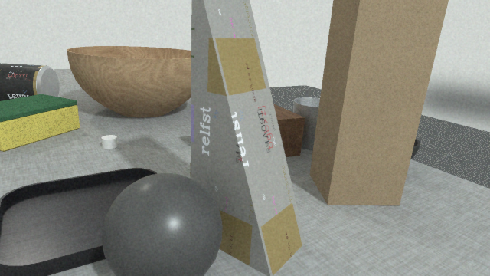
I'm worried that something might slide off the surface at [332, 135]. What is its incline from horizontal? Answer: approximately 90°
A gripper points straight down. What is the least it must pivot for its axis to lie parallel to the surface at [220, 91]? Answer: approximately 0°
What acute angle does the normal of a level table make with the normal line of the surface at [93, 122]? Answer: approximately 0°
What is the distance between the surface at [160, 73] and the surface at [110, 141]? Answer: approximately 5 inches
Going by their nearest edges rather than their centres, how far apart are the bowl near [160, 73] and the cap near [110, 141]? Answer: approximately 3 inches
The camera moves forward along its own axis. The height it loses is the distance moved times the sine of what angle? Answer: approximately 19°
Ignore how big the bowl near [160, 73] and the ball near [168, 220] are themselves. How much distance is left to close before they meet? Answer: approximately 11 inches
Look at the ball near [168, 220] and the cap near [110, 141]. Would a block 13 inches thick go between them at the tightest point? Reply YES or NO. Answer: NO
